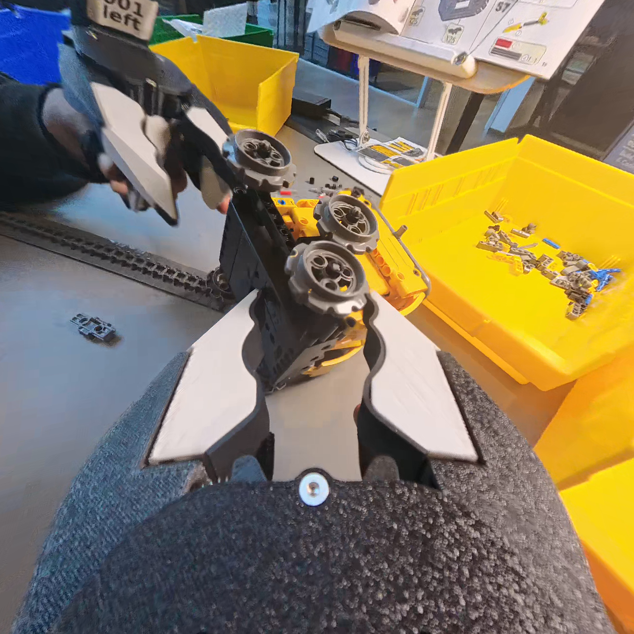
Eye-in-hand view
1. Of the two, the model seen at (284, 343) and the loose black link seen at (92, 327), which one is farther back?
the loose black link
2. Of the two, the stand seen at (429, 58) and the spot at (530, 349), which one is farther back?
the stand seen at (429, 58)
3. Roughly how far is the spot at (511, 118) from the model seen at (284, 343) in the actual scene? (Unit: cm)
405.2 cm
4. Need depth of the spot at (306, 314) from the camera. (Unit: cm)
12.5 cm
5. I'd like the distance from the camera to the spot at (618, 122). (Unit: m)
1.400 m
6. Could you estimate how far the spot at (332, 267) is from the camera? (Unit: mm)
109 mm
